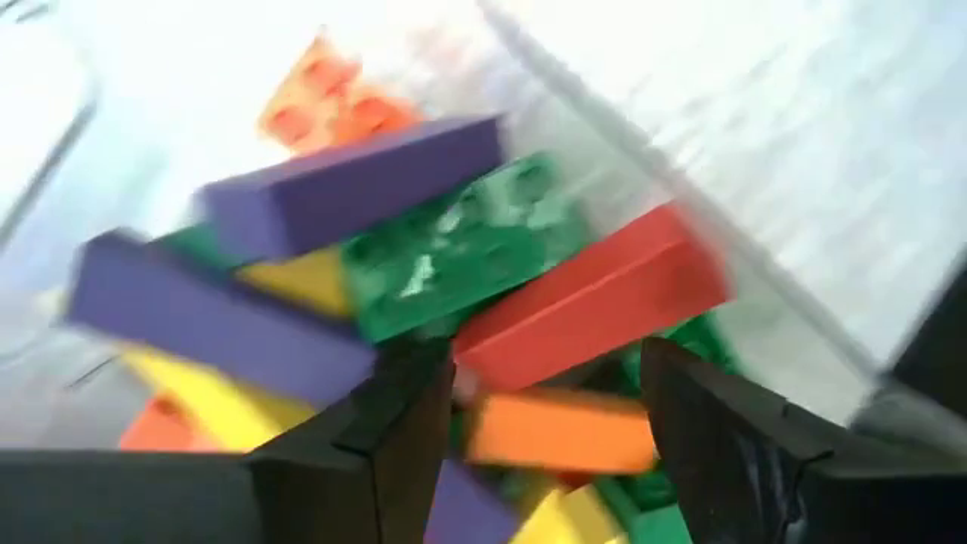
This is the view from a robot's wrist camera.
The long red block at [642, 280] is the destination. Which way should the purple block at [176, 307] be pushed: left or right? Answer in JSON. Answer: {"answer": "right"}
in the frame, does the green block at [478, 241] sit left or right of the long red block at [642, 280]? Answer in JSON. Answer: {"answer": "left"}
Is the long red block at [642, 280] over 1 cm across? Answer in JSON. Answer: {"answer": true}
